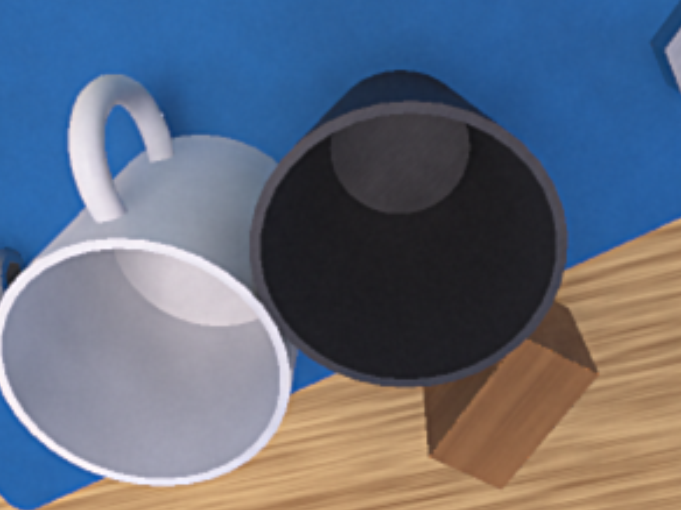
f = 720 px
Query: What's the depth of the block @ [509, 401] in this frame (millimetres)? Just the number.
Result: 283
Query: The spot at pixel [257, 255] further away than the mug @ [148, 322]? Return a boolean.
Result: false
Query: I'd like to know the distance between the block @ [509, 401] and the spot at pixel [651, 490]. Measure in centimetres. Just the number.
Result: 14.1
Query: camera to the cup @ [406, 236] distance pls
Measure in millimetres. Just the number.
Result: 286
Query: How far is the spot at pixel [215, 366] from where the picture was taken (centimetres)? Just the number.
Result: 30.1
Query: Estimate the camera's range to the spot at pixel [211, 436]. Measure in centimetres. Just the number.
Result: 25.9
